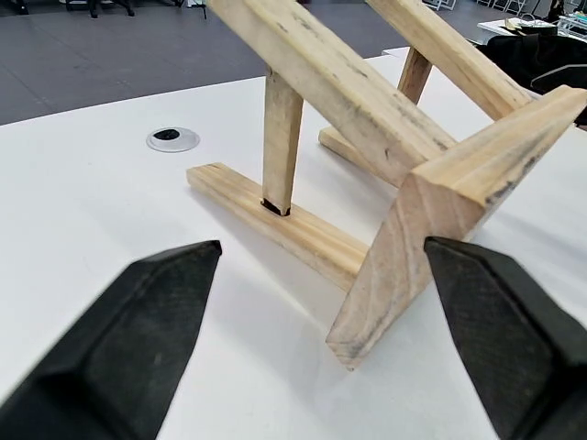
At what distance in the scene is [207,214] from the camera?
0.272m

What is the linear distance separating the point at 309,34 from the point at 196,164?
218 millimetres

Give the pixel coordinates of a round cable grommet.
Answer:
(173, 138)

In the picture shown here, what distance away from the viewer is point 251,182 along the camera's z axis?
0.940 feet

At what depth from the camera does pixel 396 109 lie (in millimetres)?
138

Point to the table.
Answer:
(240, 262)

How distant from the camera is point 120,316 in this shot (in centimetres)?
5.4

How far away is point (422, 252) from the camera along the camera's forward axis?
10.1 cm

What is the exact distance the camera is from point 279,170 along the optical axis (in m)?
0.225

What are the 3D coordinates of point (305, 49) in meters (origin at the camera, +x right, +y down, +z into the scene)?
(-0.002, -0.094, 0.142)

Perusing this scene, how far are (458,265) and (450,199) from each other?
0.022 metres

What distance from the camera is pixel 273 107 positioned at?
196mm

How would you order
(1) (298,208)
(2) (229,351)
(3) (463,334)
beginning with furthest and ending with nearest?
(1) (298,208), (2) (229,351), (3) (463,334)

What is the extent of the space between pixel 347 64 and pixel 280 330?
17.3 centimetres

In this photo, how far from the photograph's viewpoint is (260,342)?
19.2 centimetres

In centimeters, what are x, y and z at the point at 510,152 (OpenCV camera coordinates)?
(7.5, -3.1, 10.4)

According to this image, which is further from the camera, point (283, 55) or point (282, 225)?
point (282, 225)

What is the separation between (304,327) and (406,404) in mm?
81

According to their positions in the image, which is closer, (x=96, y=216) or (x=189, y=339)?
(x=189, y=339)
